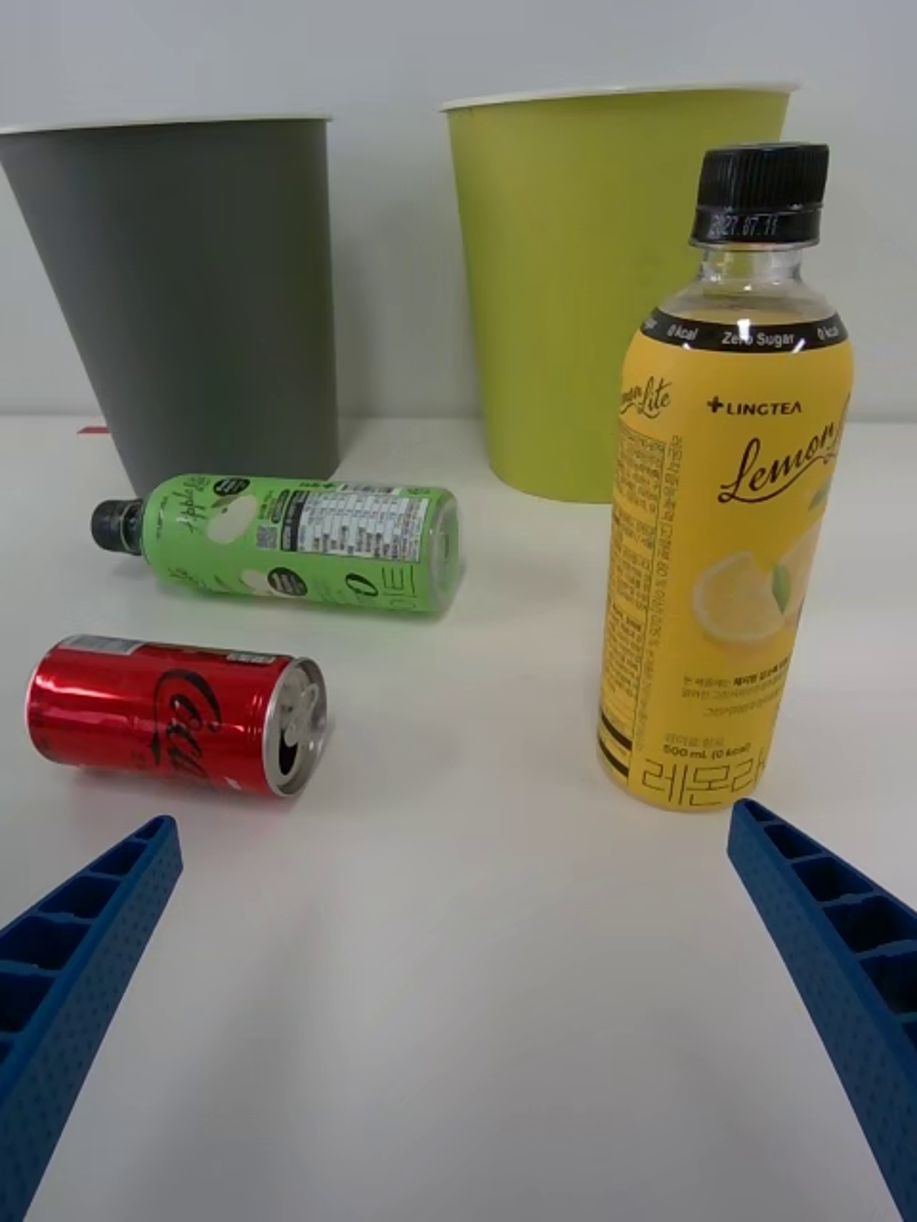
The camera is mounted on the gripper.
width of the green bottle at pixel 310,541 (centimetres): 6.0
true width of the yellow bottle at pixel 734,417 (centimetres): 5.8
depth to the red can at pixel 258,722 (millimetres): 263
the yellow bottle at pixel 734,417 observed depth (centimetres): 19.3
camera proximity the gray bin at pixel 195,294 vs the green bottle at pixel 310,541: green bottle
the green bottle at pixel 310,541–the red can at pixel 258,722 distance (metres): 0.130
